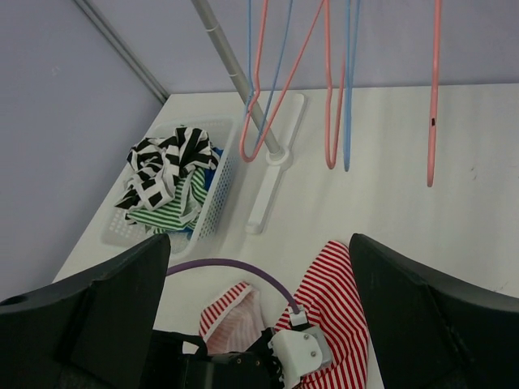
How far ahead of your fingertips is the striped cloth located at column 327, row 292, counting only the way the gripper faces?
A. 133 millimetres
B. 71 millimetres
A
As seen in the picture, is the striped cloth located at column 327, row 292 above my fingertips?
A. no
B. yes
A
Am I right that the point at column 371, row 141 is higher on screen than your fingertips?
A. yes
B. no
A
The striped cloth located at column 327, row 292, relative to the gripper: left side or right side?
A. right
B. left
A
